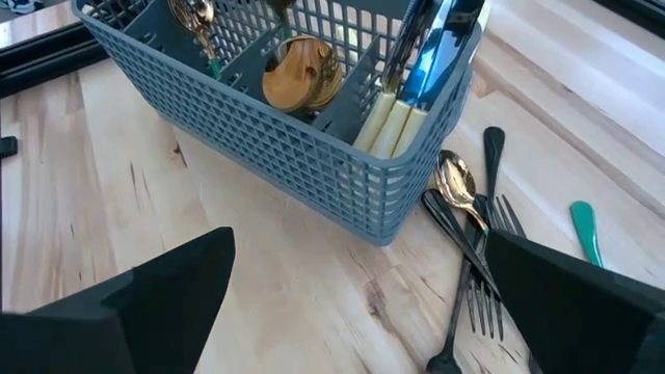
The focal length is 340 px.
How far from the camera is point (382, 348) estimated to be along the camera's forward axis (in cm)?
25.0

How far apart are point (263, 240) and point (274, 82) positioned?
15.7 cm

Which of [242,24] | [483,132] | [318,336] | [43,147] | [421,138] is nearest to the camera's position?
[421,138]

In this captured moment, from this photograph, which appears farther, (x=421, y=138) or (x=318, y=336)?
(x=318, y=336)

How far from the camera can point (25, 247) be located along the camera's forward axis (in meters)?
0.319

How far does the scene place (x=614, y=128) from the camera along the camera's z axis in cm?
32.7

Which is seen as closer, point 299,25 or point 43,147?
point 299,25

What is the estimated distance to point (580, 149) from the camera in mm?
319

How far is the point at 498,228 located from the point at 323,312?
159mm

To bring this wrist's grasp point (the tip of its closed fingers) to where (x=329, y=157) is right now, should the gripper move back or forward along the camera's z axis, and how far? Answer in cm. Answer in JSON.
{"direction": "forward", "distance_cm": 9.1}

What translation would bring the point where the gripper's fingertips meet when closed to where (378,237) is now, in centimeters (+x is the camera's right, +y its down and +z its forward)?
(2.8, 2.3, 16.1)

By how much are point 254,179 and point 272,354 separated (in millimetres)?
160

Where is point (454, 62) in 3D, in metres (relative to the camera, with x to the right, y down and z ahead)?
(0.069, -0.068, 0.186)

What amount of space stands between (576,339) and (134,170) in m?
0.387

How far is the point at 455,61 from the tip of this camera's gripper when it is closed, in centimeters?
12.9

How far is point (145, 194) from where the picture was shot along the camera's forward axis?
0.338 meters

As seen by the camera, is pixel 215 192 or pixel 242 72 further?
pixel 215 192

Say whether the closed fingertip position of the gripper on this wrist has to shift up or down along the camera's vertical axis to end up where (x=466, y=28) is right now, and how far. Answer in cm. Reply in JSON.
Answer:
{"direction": "up", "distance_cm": 10.4}

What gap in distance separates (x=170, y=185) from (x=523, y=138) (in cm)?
35.4

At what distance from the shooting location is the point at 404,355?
0.810ft

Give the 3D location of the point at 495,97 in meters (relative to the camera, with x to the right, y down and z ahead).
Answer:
(0.176, -0.095, 0.360)

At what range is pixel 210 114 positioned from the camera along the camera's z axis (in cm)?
26.9

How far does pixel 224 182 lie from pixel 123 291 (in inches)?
11.11

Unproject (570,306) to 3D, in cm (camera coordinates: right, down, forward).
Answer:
(5.3, 2.7, 7.4)

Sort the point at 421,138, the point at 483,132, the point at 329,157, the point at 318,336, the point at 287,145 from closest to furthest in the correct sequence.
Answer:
the point at 421,138 → the point at 329,157 → the point at 287,145 → the point at 318,336 → the point at 483,132

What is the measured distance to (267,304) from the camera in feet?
0.897

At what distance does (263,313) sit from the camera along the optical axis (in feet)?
0.887
